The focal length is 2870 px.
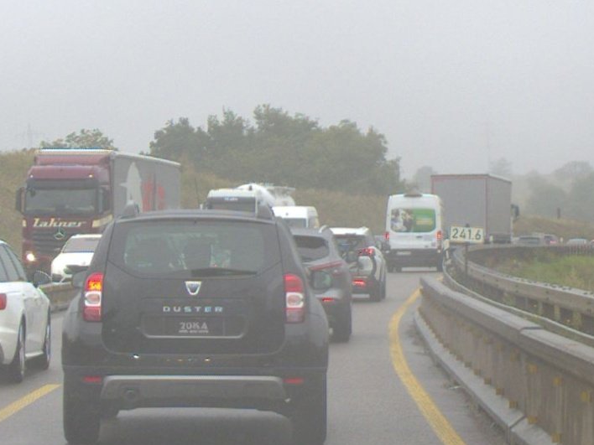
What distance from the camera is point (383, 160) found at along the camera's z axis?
1377 cm

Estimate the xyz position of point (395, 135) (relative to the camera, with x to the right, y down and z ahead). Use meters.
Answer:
(0.47, -0.41, 13.64)

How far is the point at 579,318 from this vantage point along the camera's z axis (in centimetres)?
1371

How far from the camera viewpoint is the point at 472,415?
44.7ft

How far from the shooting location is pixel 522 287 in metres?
13.7

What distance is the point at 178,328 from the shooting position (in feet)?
60.8

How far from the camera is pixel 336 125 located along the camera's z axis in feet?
44.8

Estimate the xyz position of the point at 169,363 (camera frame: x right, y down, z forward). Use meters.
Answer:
(-0.83, 0.91, 18.73)

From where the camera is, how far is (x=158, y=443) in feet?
61.2

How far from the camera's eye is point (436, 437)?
13616 millimetres

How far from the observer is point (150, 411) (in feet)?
62.4
